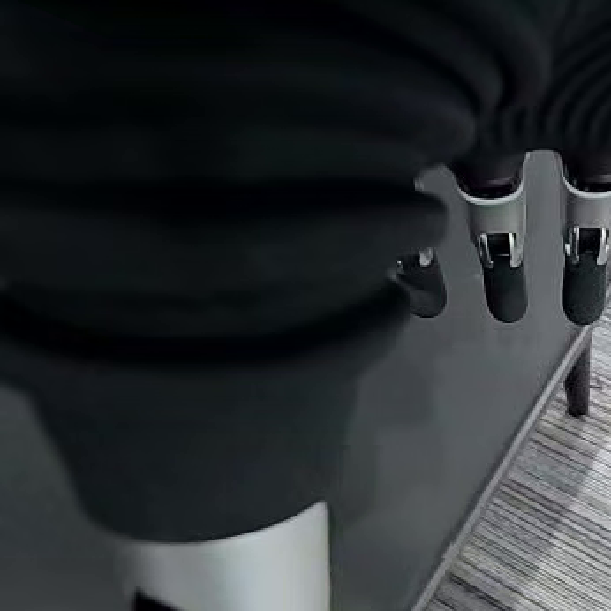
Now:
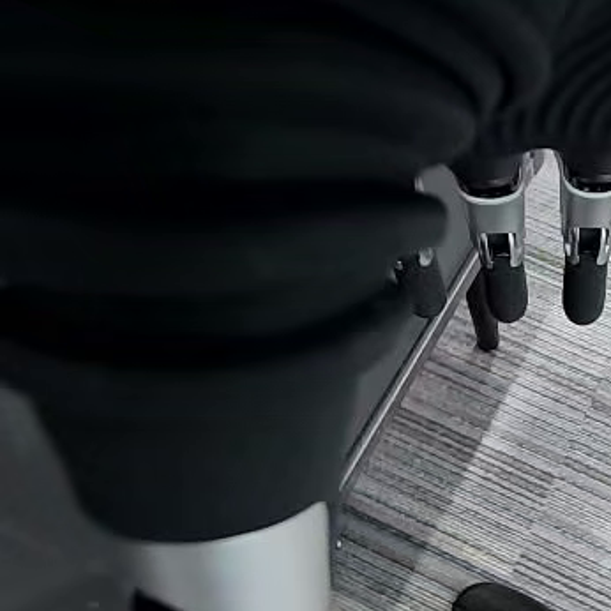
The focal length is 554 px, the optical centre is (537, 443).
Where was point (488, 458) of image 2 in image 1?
[575, 525]
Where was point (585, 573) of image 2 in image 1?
out of view
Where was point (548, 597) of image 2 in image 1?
out of view
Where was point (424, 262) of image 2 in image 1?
on the gripper
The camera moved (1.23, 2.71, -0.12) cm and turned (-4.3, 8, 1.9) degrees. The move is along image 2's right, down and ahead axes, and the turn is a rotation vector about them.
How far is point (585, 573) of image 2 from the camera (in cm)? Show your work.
In image 1: out of view, so can't triangulate
Estimated depth: about 53.5 cm
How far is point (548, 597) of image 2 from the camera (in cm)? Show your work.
In image 1: out of view, so can't triangulate
Estimated depth: about 52.8 cm
